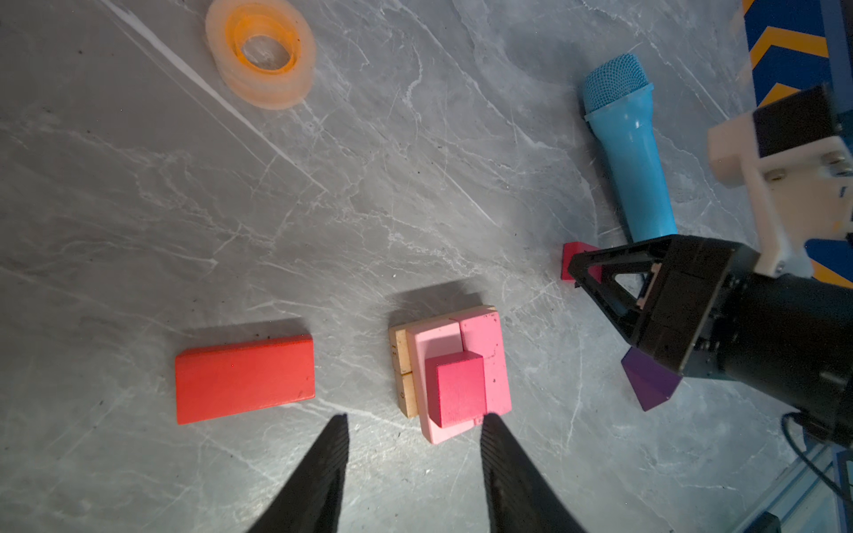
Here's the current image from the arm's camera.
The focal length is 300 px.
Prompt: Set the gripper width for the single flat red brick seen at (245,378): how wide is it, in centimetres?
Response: 3.1 centimetres

